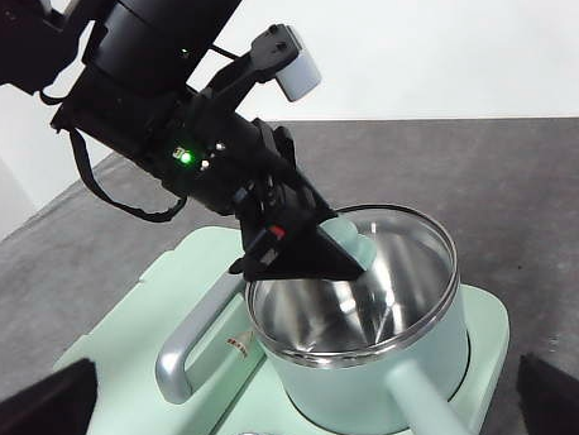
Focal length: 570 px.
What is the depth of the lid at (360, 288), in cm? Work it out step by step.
Real size ≈ 14.9 cm
Opposite edges: (280, 355), (439, 224)
Size in the image = √((439 − 280)² + (355 − 224)²) = 206 px
Distance = focal length × real size / size in the image = 570 × 14.9 / 206 = 41.2 cm
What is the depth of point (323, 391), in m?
0.387
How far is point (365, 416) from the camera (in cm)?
39.4
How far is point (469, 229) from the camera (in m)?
0.635
